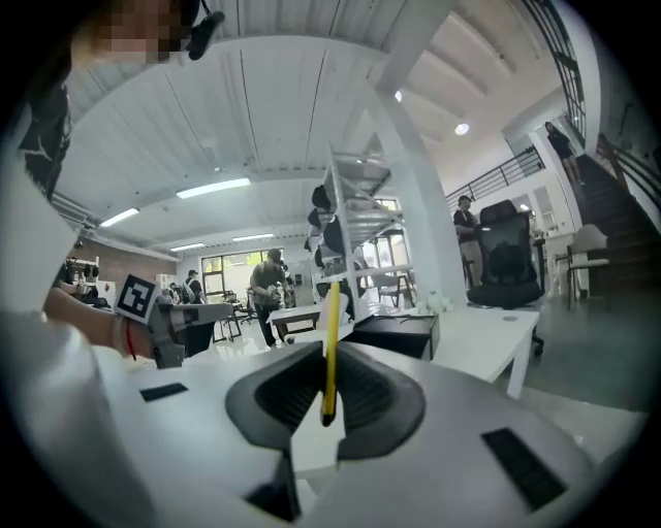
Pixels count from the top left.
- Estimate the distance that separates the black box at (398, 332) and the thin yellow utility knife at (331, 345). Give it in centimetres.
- about 36.0 centimeters
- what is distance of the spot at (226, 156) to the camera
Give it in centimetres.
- about 166.2 centimeters
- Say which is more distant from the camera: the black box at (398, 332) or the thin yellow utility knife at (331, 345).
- the black box
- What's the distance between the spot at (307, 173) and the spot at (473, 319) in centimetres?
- about 275.9 centimeters
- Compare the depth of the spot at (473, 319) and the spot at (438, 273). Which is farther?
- the spot at (438, 273)
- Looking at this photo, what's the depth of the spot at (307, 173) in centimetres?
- about 236.7 centimeters
